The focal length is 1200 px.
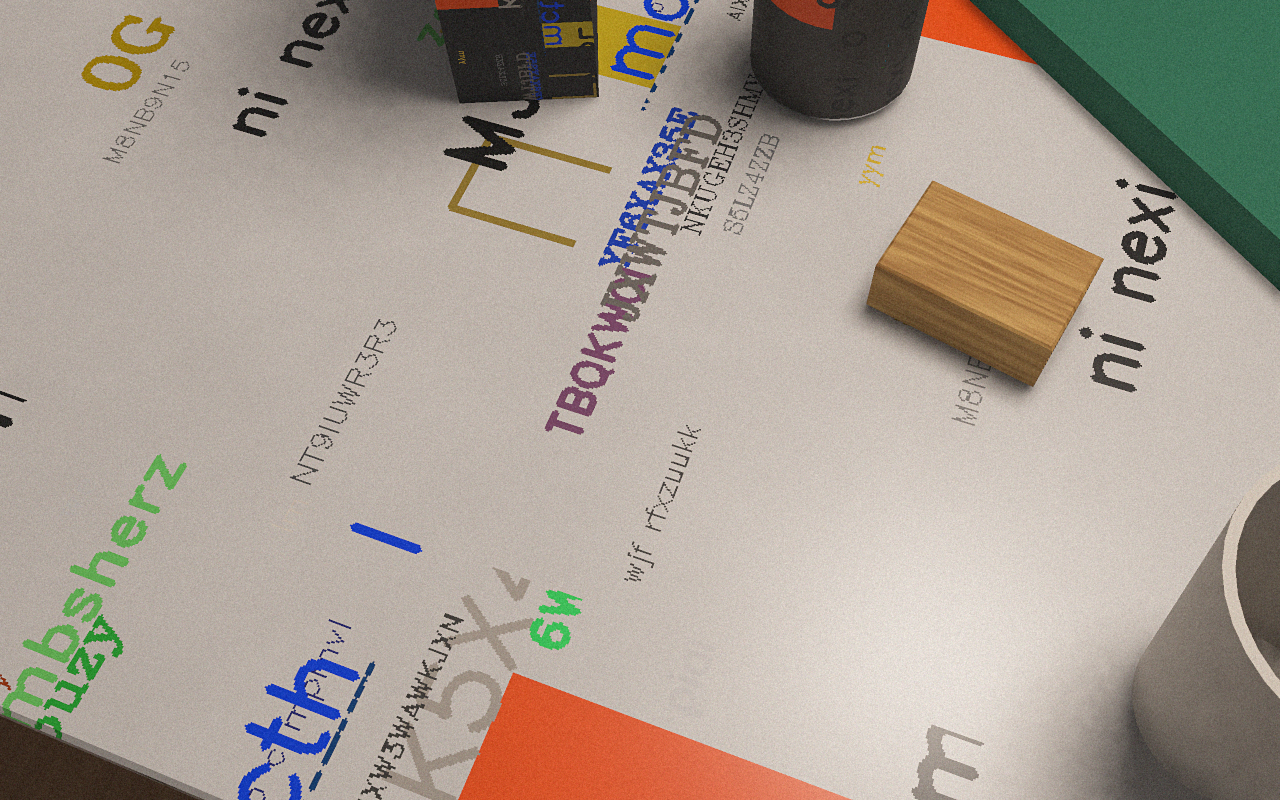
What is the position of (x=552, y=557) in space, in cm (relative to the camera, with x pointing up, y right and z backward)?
(-5.2, -2.9, -39.5)

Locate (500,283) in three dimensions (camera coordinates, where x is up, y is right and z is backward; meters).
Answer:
(0.043, -0.052, -0.447)

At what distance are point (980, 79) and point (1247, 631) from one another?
0.281 m

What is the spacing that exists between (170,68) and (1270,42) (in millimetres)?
454

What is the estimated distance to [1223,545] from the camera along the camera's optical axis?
0.931 feet

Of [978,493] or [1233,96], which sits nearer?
[978,493]

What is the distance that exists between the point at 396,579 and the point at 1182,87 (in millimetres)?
358

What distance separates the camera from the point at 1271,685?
26.7cm

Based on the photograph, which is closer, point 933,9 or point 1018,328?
point 1018,328

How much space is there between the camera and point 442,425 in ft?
1.378

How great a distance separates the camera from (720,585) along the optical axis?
0.389 m

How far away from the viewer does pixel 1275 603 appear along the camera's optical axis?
35.5 centimetres

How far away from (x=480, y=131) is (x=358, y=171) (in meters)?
0.051

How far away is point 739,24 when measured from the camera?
1.658 feet

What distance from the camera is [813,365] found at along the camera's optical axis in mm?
426

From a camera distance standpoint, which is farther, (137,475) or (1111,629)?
(137,475)

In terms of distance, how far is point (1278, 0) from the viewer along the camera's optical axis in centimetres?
49.8

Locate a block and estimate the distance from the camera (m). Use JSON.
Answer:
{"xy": [982, 281], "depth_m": 0.409}
